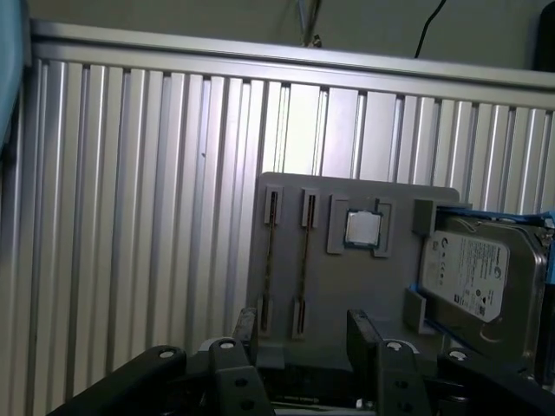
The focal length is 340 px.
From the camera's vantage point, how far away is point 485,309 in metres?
0.25

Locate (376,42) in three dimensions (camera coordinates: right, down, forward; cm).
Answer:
(23.7, -41.0, 81.9)

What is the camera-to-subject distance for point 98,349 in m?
0.35

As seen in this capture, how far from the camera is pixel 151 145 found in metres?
0.34

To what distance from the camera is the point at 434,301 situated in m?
0.32

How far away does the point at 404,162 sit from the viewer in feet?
1.16

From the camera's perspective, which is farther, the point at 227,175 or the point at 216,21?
the point at 216,21

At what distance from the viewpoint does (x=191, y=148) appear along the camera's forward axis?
1.133ft

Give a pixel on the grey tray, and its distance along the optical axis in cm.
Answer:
(347,287), 35.0 cm

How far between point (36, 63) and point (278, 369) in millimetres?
380

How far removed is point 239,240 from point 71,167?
0.18 meters

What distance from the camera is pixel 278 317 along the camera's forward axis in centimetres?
35.0

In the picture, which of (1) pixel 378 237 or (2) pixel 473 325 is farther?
(1) pixel 378 237

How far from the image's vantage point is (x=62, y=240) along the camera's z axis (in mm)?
345

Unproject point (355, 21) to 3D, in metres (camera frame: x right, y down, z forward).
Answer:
(0.187, -0.459, 0.816)

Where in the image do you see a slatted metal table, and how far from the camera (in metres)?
[131,225], 0.347 metres

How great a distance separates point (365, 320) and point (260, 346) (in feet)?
0.79

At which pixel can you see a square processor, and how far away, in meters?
[363,227], 0.336 meters

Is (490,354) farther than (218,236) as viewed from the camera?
No

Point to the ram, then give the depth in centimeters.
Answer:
(303, 261), 34.5 centimeters

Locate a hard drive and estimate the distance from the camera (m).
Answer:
(476, 277), 0.260 m

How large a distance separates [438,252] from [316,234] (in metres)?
0.11
